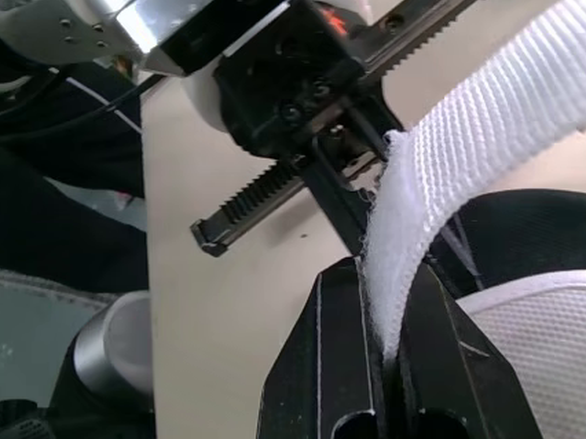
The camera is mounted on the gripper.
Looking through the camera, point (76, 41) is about 0.22 m away.
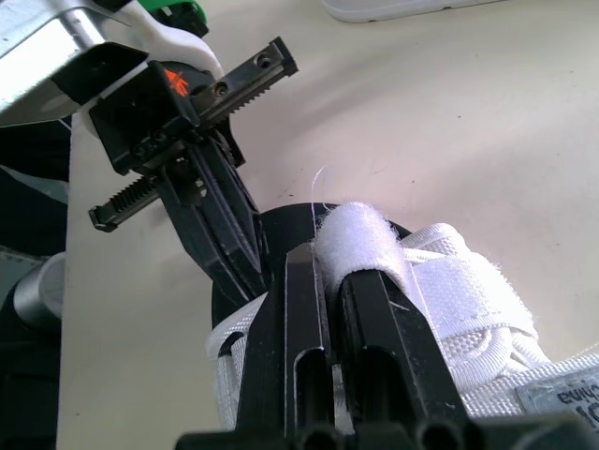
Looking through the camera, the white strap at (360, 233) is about 0.08 m away.
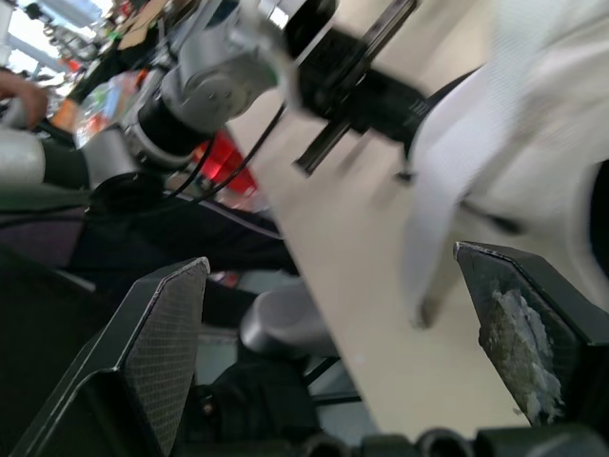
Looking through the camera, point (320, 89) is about 0.22 m away.
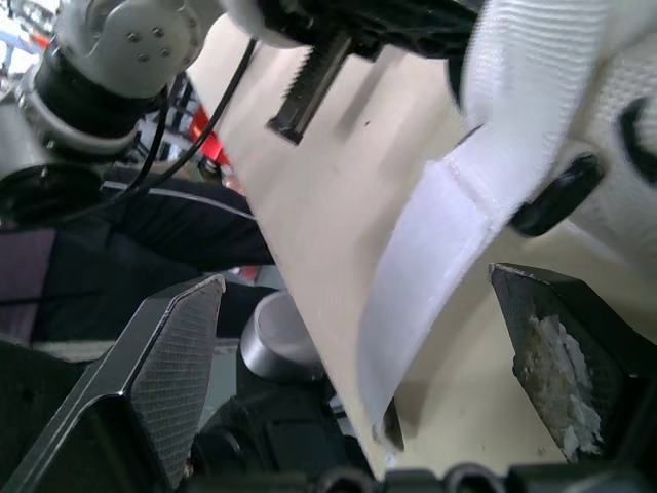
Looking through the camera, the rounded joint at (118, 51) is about 0.17 m away.
